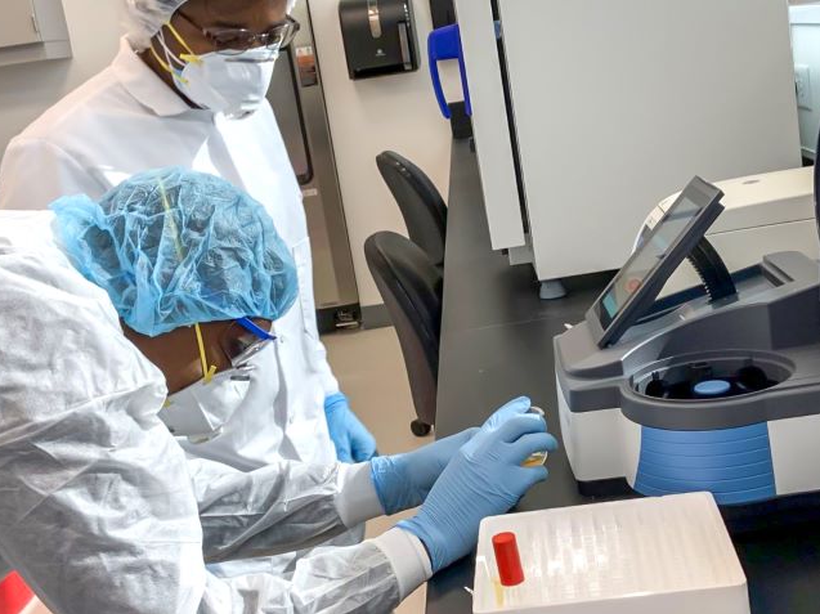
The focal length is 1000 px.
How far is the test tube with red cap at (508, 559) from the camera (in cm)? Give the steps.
Edges: (502, 532), (513, 586)
Physical size ≈ 4.1 cm
Size in the image = √((513 - 502)² + (586 - 532)²) = 55 px
Distance = focal length · physical size / size in the image = 1000 · 4.1 / 55 = 74.5 cm
